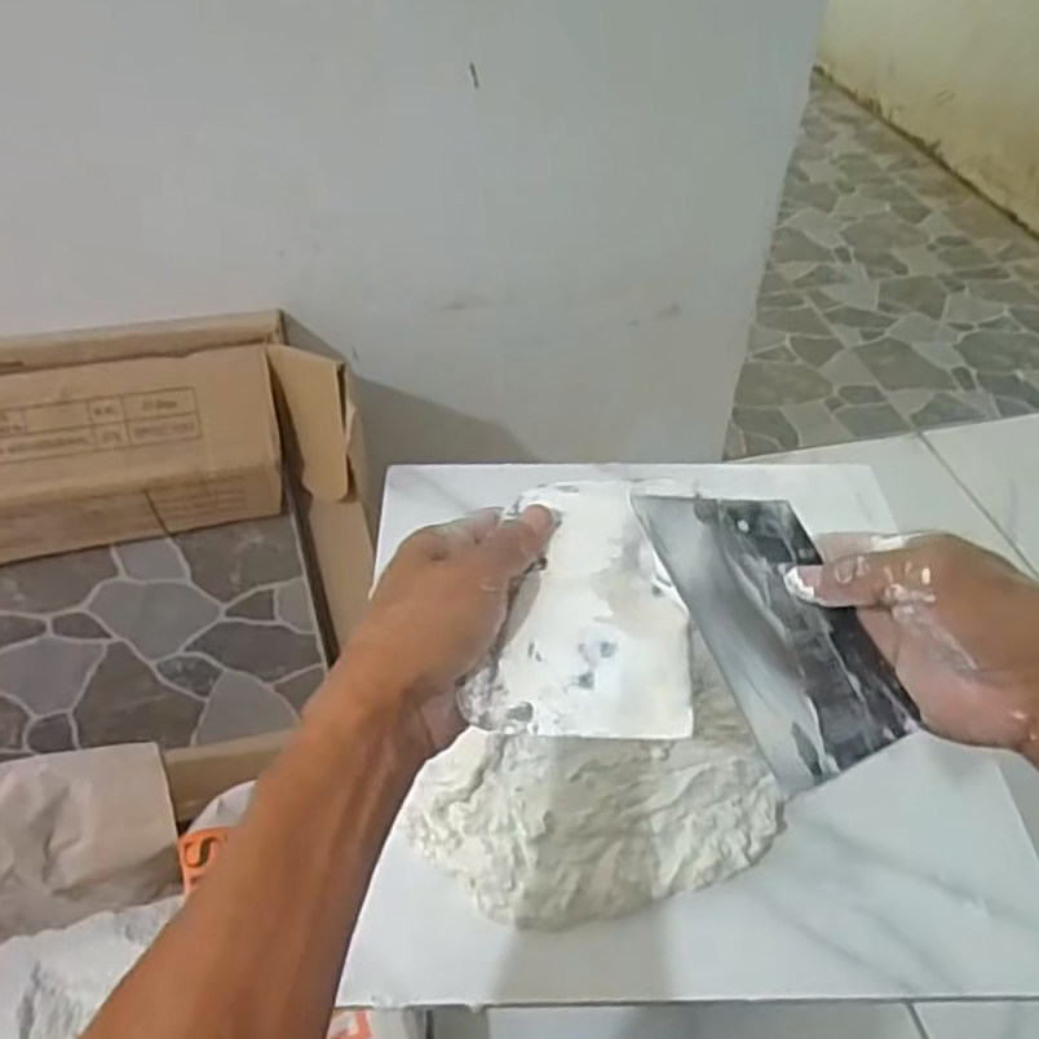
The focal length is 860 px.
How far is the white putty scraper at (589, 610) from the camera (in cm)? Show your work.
Edge pixels: (578, 482), (578, 737)
Actual size ≈ 11.1 cm
Apparent size = 737 - 482 = 255 px
Depth = focal length * actual size / apparent size = 860 * 11.1 / 255 = 37.4 cm
